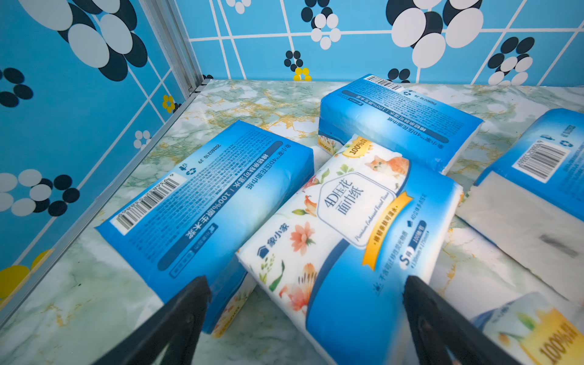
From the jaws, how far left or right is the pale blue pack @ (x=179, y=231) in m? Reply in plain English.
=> To line the gripper up with the pale blue pack @ (x=179, y=231), it needs to move 0.074 metres to the left.
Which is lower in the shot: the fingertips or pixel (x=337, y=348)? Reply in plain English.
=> Pixel (x=337, y=348) is lower in the shot.
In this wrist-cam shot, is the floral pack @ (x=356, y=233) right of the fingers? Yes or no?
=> Yes
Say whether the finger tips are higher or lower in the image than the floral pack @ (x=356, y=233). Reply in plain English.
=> The finger tips are lower in the image.
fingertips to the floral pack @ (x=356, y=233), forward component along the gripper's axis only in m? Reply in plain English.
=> Only counting the approach direction, the floral pack @ (x=356, y=233) is forward of the fingertip plane by 0.027 metres.
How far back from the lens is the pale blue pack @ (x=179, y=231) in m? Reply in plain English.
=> The picture puts the pale blue pack @ (x=179, y=231) at a depth of 0.123 metres.
